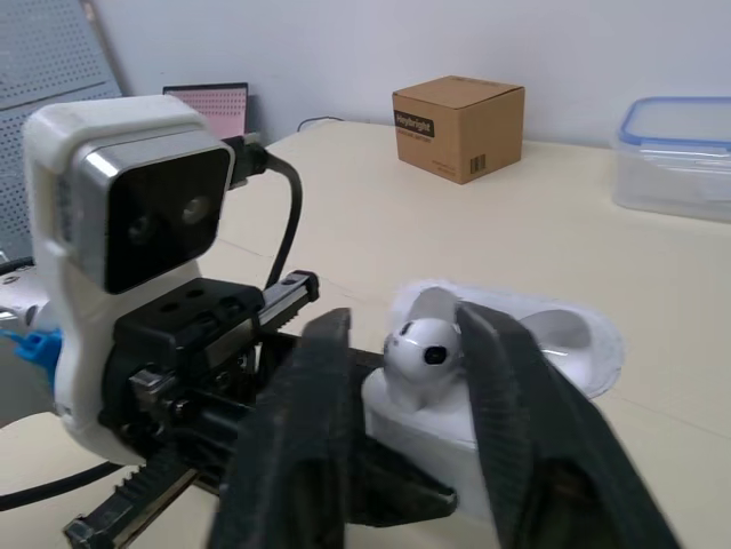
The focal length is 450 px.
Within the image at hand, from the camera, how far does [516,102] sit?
0.533m

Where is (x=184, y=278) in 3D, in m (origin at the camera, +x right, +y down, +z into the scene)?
(-0.065, 0.001, 0.157)

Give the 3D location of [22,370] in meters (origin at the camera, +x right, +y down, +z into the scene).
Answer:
(-0.123, 0.033, 0.157)

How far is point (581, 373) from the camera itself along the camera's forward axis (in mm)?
89

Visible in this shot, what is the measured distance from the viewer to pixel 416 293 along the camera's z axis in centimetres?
10.7

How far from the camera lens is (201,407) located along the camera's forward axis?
0.409 ft

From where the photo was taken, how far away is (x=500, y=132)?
54.1 cm

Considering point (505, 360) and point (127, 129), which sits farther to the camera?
point (127, 129)

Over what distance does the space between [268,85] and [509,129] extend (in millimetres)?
554

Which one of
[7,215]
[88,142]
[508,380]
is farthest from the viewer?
[7,215]

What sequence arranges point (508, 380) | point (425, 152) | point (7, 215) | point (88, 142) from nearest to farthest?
point (508, 380), point (88, 142), point (425, 152), point (7, 215)

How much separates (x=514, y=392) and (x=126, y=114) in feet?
0.365

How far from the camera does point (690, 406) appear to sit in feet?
0.845

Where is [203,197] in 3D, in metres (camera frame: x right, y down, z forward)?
(-0.047, -0.023, 0.128)

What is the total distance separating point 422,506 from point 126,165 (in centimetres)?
10.3

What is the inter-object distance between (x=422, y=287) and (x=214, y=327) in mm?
65

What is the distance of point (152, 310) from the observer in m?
0.138

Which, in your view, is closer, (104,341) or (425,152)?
(104,341)

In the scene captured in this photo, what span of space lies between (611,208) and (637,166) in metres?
0.047

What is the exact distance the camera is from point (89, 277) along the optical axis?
0.383 feet

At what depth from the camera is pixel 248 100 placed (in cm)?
94.3

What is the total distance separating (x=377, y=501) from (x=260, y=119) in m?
0.963

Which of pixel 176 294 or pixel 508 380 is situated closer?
pixel 508 380
